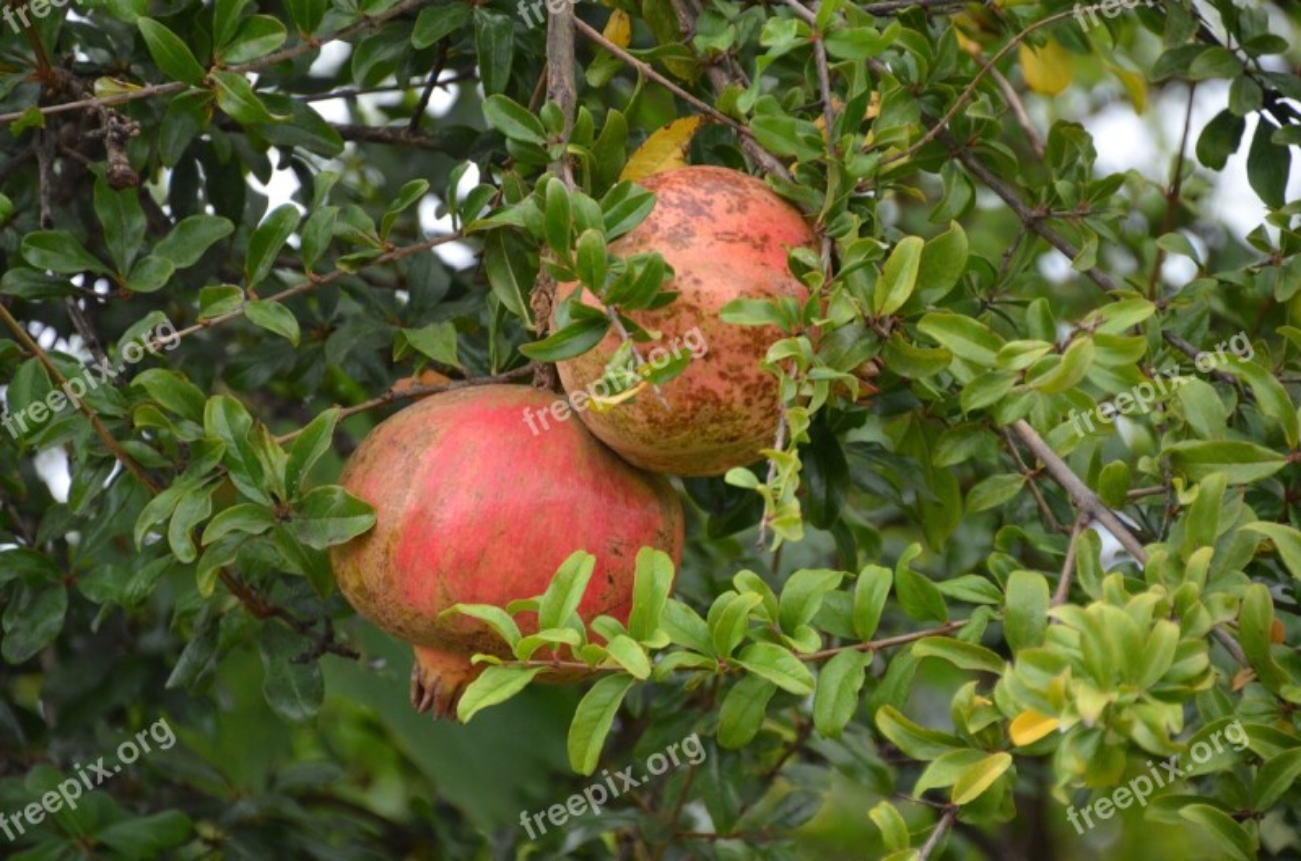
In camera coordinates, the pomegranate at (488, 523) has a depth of 608 mm.
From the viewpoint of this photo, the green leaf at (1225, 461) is 595 mm away.
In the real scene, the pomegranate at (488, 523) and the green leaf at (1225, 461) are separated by 185 mm, point to point.
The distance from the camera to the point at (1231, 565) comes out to 587 mm.
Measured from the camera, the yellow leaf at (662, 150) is 670 mm away.
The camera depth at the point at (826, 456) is 702 mm.
